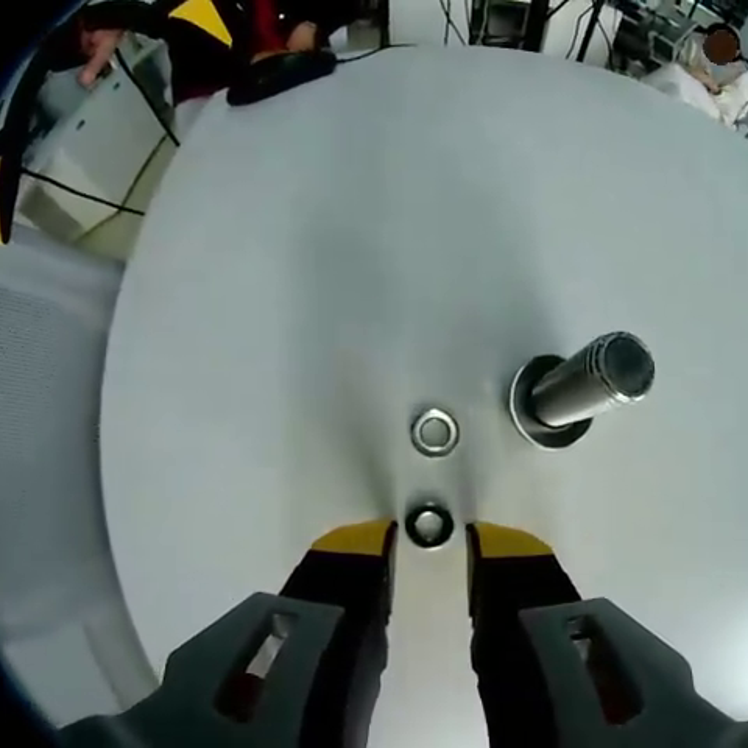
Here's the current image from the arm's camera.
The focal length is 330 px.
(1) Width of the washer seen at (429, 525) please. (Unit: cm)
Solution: 2 cm.
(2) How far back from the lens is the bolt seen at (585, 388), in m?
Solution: 0.08 m.
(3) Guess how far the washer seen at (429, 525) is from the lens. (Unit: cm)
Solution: 12 cm.
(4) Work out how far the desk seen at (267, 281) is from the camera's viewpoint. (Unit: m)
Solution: 0.15 m.
